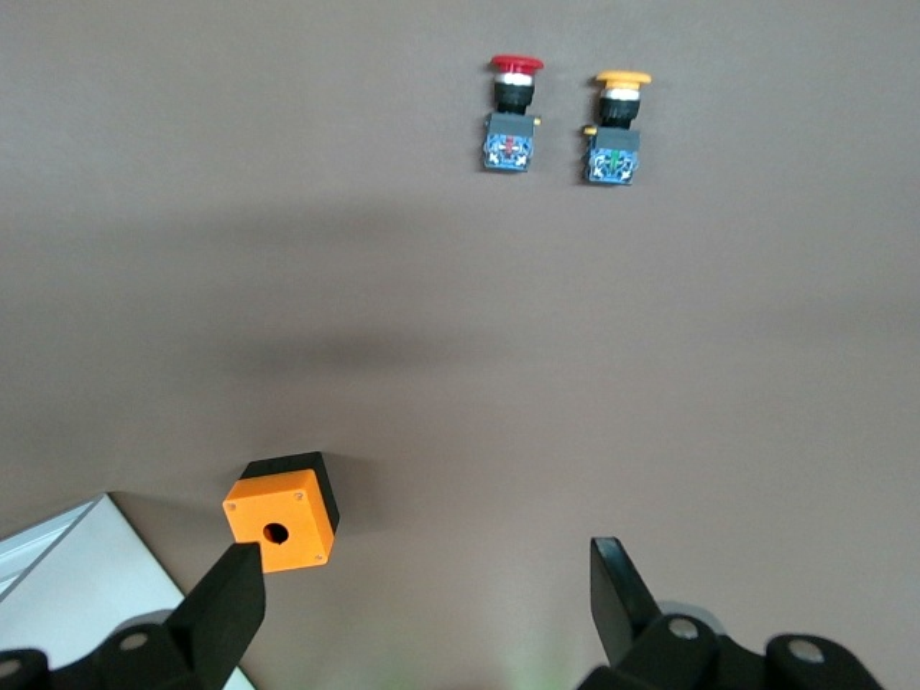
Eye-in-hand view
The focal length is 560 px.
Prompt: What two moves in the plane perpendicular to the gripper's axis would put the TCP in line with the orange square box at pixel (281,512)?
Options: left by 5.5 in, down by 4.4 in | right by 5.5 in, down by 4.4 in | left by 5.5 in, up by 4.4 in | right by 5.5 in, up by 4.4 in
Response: left by 5.5 in, down by 4.4 in

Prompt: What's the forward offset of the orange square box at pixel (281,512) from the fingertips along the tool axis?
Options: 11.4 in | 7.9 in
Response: 11.4 in

